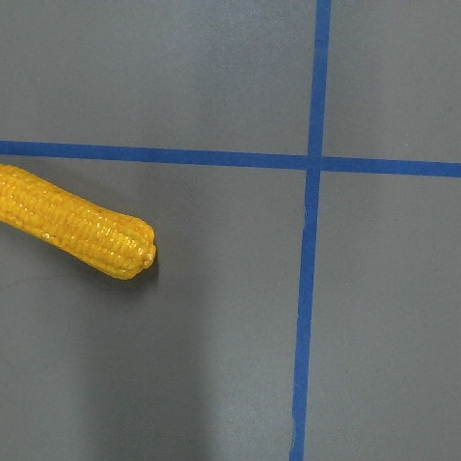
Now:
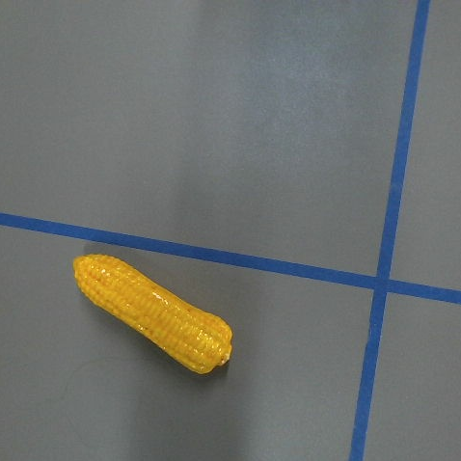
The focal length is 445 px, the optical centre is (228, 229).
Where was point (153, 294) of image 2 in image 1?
[56, 198]
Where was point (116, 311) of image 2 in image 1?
[18, 223]
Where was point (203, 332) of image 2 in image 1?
[116, 232]
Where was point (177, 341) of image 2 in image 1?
[90, 246]
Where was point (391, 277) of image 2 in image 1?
[323, 154]
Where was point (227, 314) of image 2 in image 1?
[147, 214]
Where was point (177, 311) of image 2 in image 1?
[86, 213]
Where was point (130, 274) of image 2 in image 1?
[28, 180]
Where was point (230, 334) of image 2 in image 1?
[151, 233]
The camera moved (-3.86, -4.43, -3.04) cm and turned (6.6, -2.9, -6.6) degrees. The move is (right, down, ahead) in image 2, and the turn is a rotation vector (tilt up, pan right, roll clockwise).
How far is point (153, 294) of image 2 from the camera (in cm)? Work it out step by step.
Match in image 1: (56, 198)
Lens distortion: small
Corrected for the turn = (56, 198) rotated by (-6.6, 2.9, 6.6) degrees = (84, 231)
Disparity in x = 84 - 153 = -69 px
Pixels from centre = 84 - 228 = -144 px
Depth = (focal length * move right - pixels from centre * move ahead) / disparity = (445 * (-3.86) - (-144) * (-3.04)) / (-69) = (-1717.7 - 437.76) / (-69) = -2155.46 / (-69) = 31.2 cm
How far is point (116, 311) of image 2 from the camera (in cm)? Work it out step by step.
Match in image 1: (18, 223)
Lens distortion: small
Corrected for the turn = (18, 223) rotated by (-6.6, 2.9, 6.6) degrees = (44, 251)
Disparity in x = 44 - 116 = -72 px
Pixels from centre = 44 - 228 = -184 px
Depth = (focal length * move right - pixels from centre * move ahead) / disparity = (445 * (-3.86) - (-184) * (-3.04)) / (-72) = (-1717.7 - 559.36) / (-72) = -2277.06 / (-72) = 31.6 cm
